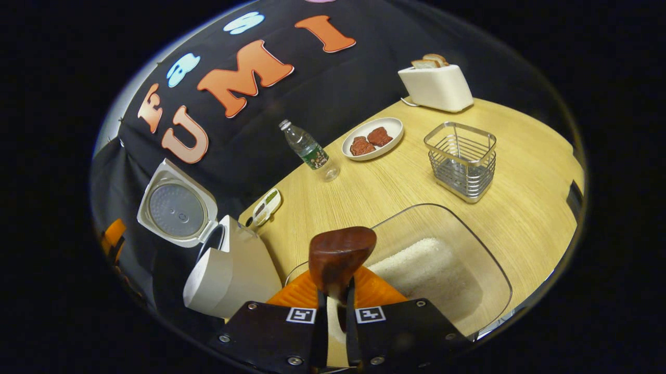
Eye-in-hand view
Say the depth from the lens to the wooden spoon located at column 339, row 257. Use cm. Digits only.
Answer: 7.5
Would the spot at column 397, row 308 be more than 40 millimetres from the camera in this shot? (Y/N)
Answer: Y
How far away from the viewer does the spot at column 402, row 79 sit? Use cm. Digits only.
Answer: 40.4
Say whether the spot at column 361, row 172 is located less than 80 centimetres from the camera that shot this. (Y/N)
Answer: Y
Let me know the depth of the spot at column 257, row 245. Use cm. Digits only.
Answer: 36.4
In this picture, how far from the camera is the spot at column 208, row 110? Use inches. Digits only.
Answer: 19.7
